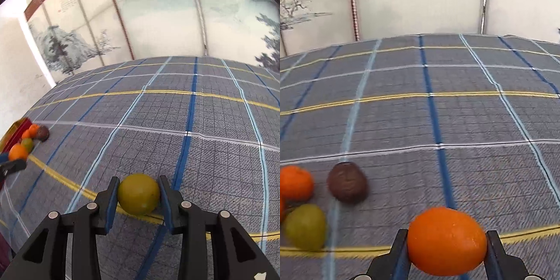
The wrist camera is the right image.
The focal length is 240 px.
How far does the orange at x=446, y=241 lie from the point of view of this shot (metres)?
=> 0.100
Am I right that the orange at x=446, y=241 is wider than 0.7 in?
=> yes
